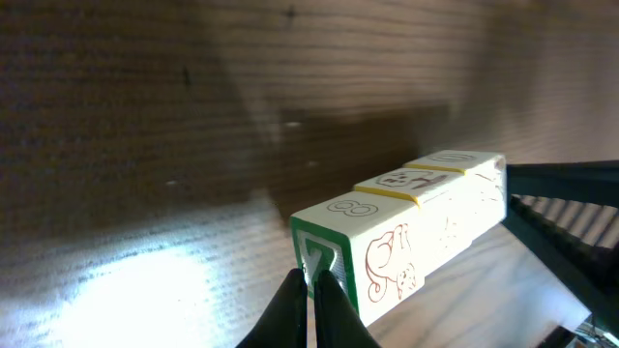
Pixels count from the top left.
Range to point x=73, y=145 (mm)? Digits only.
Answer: 78
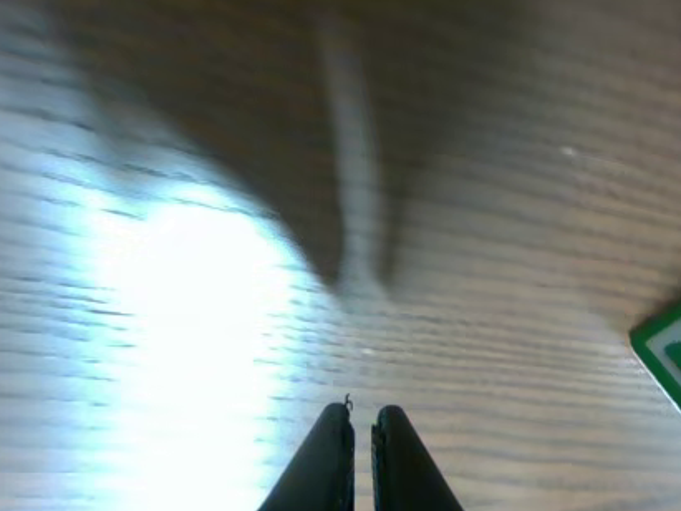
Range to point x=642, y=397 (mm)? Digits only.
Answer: 147
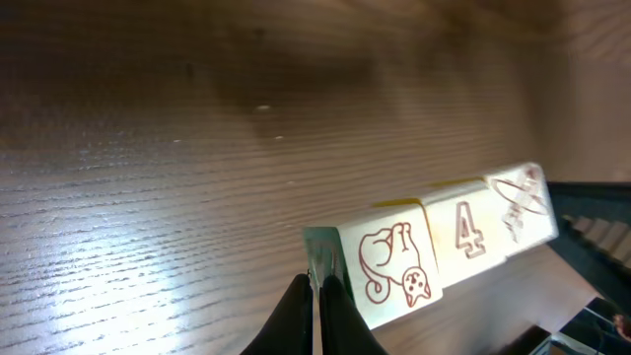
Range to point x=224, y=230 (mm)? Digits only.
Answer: 163
